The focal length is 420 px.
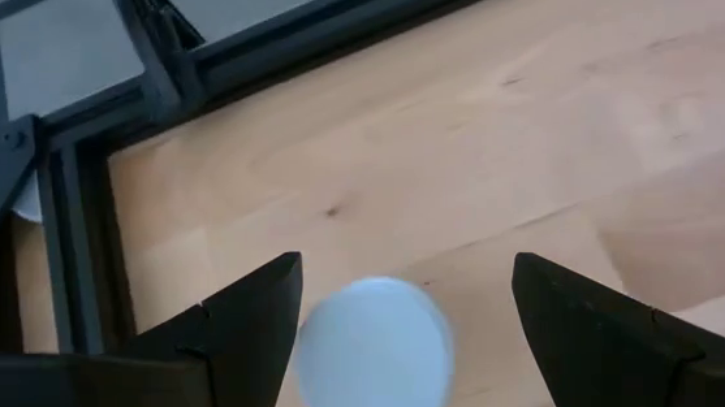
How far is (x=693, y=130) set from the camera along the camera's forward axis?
6.71 inches

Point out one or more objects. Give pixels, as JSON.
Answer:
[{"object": "pill bottle", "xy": [371, 347]}]

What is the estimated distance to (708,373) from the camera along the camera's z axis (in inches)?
2.04

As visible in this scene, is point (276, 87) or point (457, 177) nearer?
point (457, 177)

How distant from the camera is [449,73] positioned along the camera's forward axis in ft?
0.627

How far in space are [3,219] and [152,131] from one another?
0.247ft

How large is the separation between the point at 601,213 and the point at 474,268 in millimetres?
55

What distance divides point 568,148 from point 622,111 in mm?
28

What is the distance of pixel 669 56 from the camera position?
0.179 meters

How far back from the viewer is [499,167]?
7.00 inches

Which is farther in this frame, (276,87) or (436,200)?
(276,87)

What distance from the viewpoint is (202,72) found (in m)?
0.188

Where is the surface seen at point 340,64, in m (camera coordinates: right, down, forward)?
(-0.011, -0.067, 0.201)

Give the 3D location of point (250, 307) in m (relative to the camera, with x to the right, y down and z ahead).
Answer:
(-0.019, 0.018, 0.073)

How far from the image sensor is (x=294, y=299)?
101mm

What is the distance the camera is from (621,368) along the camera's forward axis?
66mm

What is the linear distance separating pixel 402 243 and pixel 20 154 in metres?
0.177

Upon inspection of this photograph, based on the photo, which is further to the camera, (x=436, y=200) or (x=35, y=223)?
(x=35, y=223)
